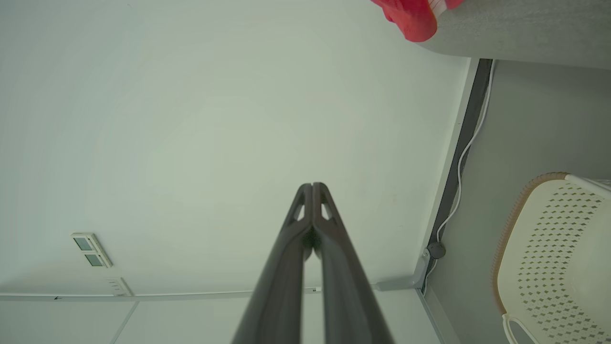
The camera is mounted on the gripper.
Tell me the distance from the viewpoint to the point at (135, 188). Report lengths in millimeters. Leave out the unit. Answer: 673
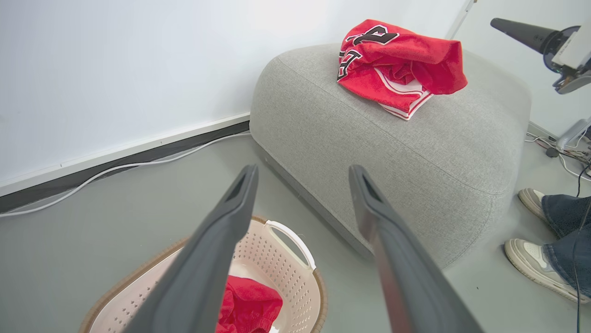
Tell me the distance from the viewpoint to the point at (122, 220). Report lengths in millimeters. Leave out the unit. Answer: 437
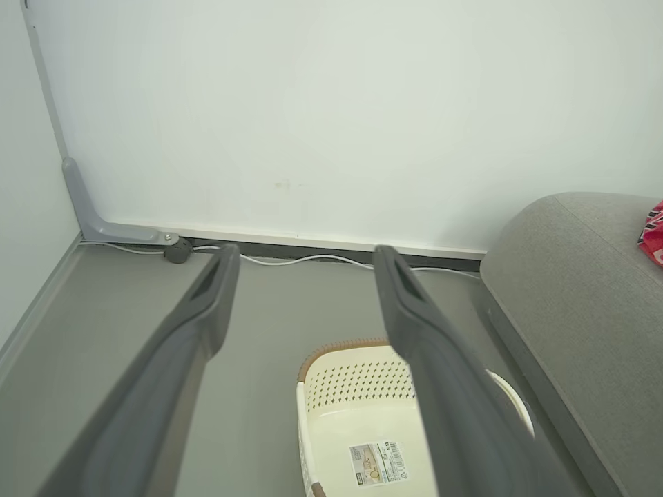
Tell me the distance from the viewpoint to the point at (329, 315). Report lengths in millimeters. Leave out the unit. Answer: 661
